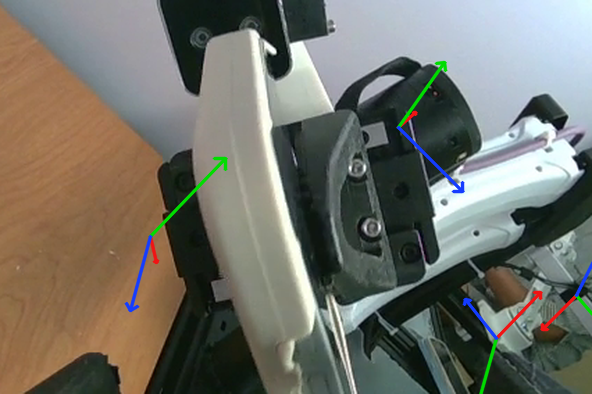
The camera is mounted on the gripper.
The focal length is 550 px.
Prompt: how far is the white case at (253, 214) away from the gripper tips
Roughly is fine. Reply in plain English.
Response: Straight-line range from the fingertips to the white case at (253, 214): 37 millimetres.

